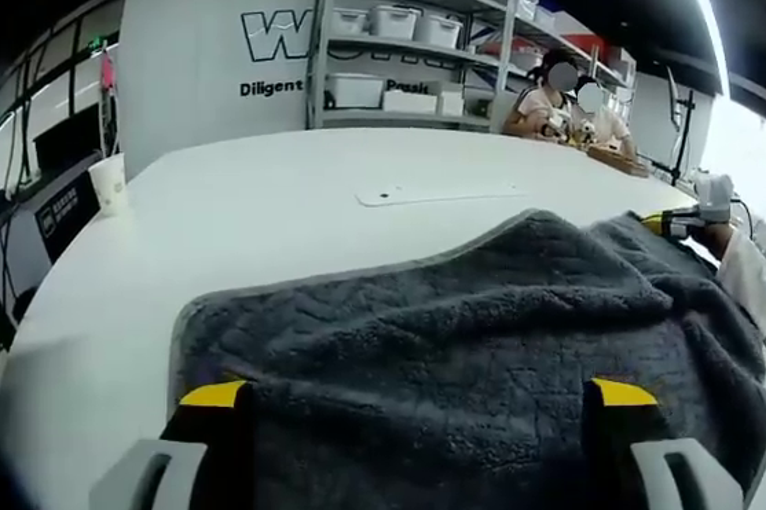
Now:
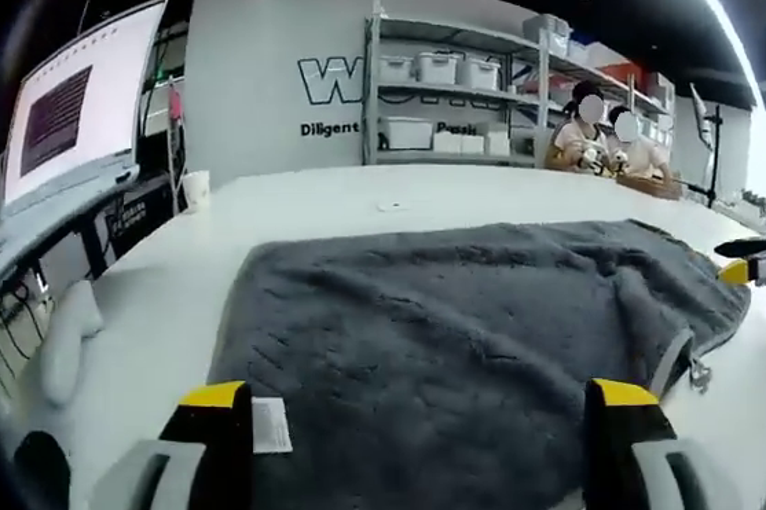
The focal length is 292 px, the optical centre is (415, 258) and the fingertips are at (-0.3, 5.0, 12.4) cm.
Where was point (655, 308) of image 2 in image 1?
[730, 365]
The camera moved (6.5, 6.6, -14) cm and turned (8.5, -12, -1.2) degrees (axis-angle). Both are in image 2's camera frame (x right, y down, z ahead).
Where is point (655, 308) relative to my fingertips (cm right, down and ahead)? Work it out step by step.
Same point in image 1: (730, 365)
Lens distortion: too large to triangulate
Depth ≈ 17.6 cm
Right of the camera ≈ 19.7 cm
Down from the camera ≈ 4.1 cm
From the fingertips = (right, down, depth) − fingertips = (19.7, 4.1, 17.6) − (-0.3, 5.0, 12.4) = (20.0, -0.9, 5.2) cm
If I closed now, would that point be between the fingertips? no
